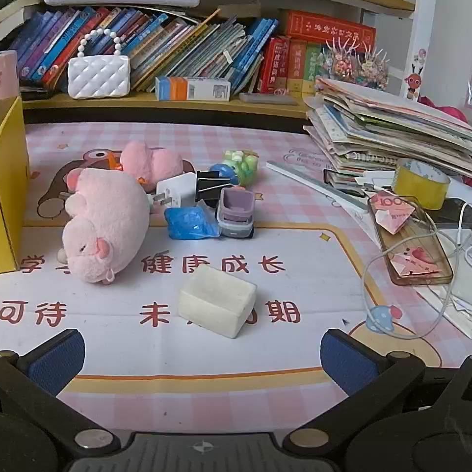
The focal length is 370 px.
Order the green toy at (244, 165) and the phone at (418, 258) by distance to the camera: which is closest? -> The phone
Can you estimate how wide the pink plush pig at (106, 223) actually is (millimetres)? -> 72 millimetres
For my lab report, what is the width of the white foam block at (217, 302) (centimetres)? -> 5.8 centimetres
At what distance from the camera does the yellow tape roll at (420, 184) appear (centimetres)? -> 44.3 centimetres
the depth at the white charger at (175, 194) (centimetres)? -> 41.6 centimetres
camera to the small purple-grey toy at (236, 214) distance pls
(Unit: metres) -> 0.368 metres
